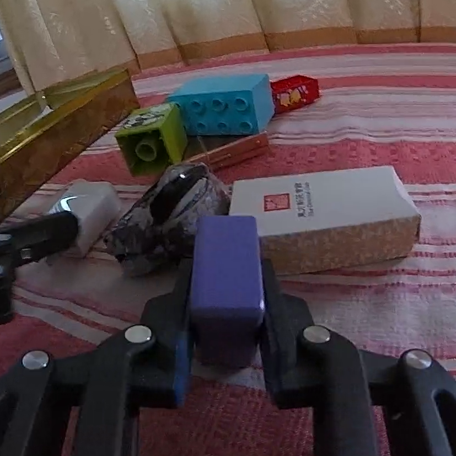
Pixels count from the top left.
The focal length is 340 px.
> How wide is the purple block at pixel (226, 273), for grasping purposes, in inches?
Best guess: 0.8 in.
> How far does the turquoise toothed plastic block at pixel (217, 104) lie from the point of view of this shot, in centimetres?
That's 22.0 cm.
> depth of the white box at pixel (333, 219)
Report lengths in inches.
About 4.8 in from the camera.
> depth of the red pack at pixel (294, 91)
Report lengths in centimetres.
Roughly 28.7 cm.
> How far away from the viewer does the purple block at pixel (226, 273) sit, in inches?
It's roughly 3.5 in from the lens.
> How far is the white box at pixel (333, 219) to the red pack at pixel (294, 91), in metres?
About 0.190 m, straight-line.
